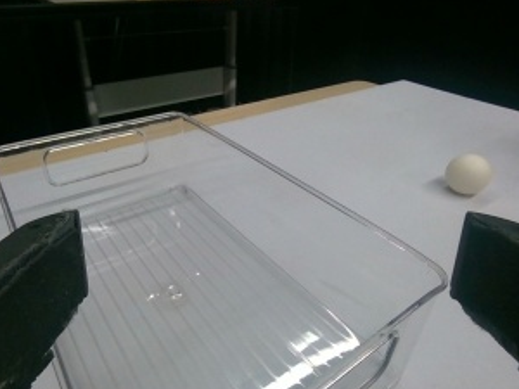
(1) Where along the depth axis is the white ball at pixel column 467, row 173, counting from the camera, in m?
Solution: 0.361 m, roughly.
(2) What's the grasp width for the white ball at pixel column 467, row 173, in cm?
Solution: Probably around 4.2 cm.
